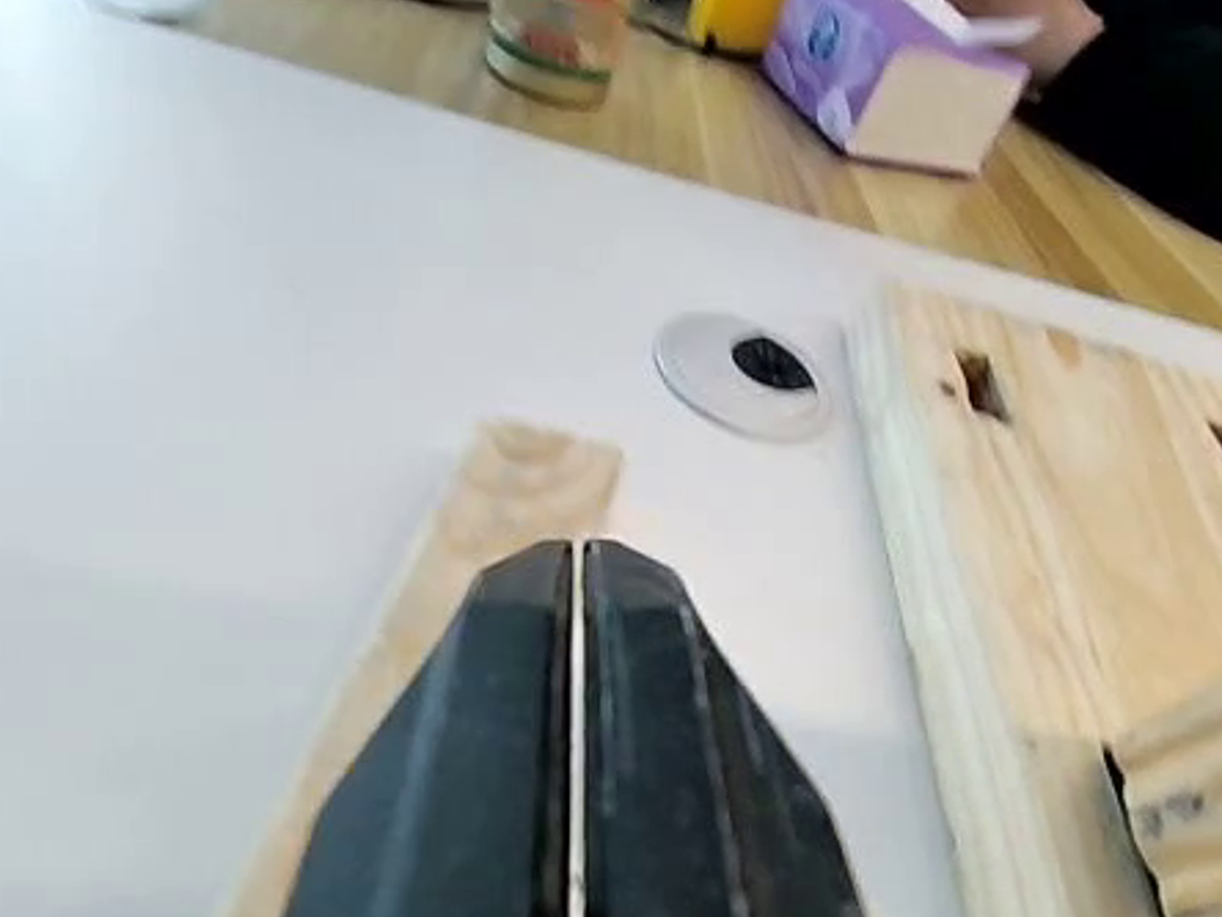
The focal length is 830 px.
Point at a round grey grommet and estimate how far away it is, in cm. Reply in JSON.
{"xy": [730, 367], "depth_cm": 24.8}
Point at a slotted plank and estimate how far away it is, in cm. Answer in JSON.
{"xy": [1091, 560], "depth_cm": 20.0}
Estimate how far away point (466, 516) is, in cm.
16.6
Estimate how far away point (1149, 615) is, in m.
0.191
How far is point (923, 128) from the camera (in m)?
0.416
